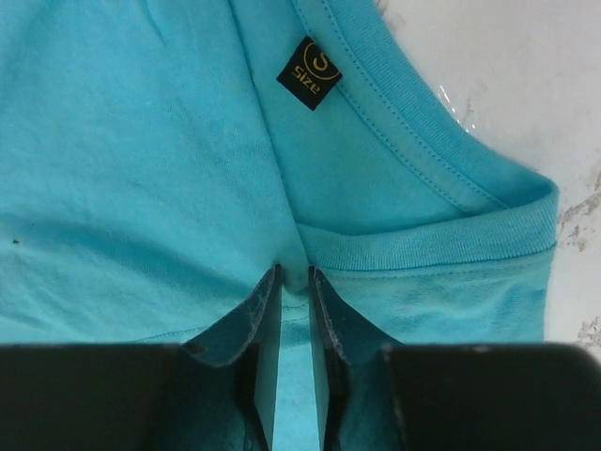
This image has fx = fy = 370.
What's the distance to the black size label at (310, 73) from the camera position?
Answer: Around 11.7 cm.
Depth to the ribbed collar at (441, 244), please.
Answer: Around 13.5 cm.
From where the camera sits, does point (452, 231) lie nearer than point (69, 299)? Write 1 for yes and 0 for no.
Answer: 1
